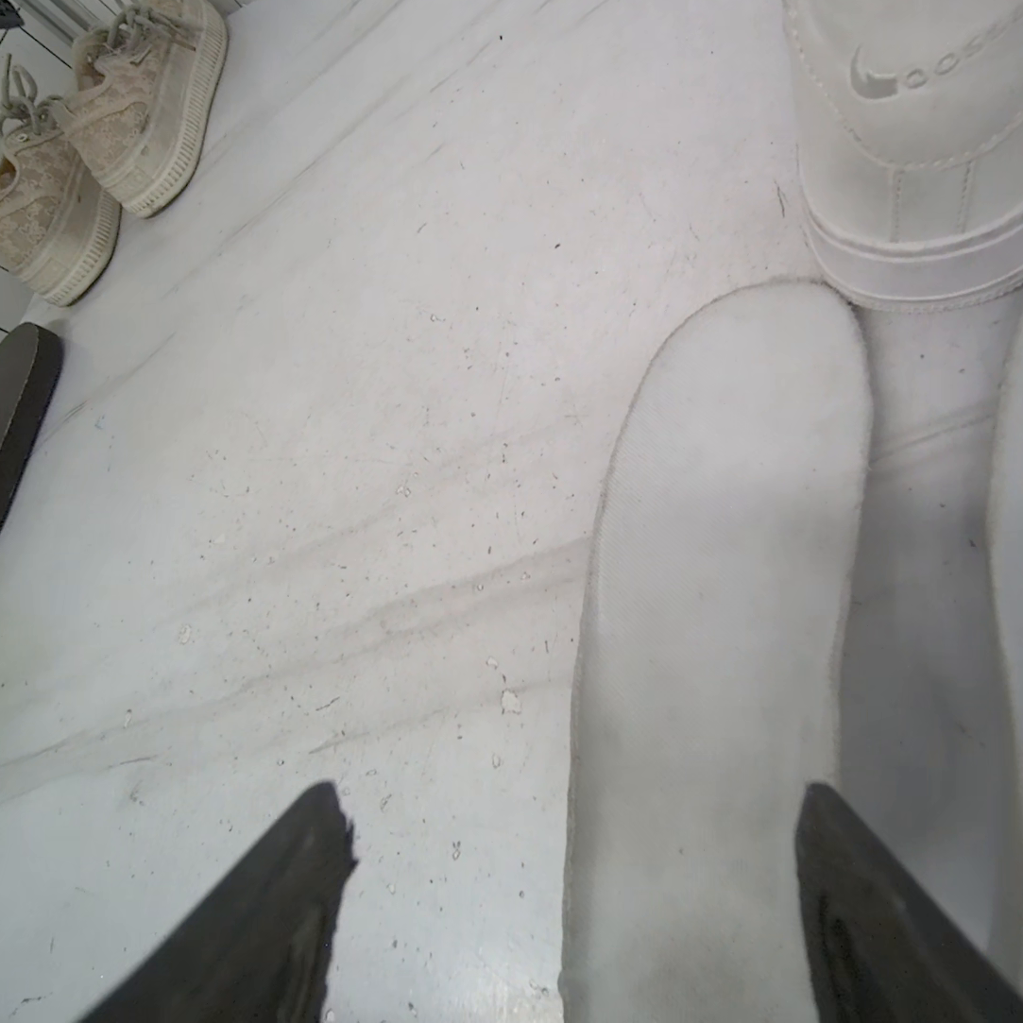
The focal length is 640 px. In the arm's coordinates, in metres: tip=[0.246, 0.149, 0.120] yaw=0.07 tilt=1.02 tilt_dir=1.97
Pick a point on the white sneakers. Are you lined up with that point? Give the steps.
White sneakers: at (933, 134)
Going straight down, the gripper lands at: (743, 812)
Error right in the image ≈ 0.075 m
Error up in the image ≈ 0.125 m
Image right, in the arm's axes = (cos(yaw), sin(yaw)) = (cos(0.07), sin(0.07)) = (0.998, 0.070)
Image up, in the arm's axes = (-sin(yaw), cos(yaw)) = (-0.070, 0.998)
Move = error right × image right + error up × image up = 0.075 × (0.998, 0.070) + 0.125 × (-0.070, 0.998) = (0.066, 0.130) m
Target = tip + move = (0.246, 0.149) + (0.066, 0.130) = (0.312, 0.279) m
Length of the move = √(0.066² + 0.130²) = 0.146 m
Lined up (within 0.02 m)? 0.146 ≥ 0.02, so no
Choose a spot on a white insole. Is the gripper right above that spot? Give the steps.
White insole: at (726, 527)
Going straight down, the gripper lands at: (743, 812)
Error right in the image ≈ 0.003 m
Error up in the image ≈ 0.076 m
Image right, in the arm's axes = (cos(yaw), sin(yaw)) = (cos(0.07), sin(0.07)) = (0.998, 0.070)
Image up, in the arm's axes = (-sin(yaw), cos(yaw)) = (-0.070, 0.998)
Move = error right × image right + error up × image up = 0.003 × (0.998, 0.070) + 0.076 × (-0.070, 0.998) = (-0.002, 0.076) m
Target = tip + move = (0.246, 0.149) + (-0.002, 0.076) = (0.244, 0.225) m
Length of the move = √((-0.002)² + 0.076²) = 0.076 m
Lined up (within 0.02 m)? 0.076 ≥ 0.02, so no
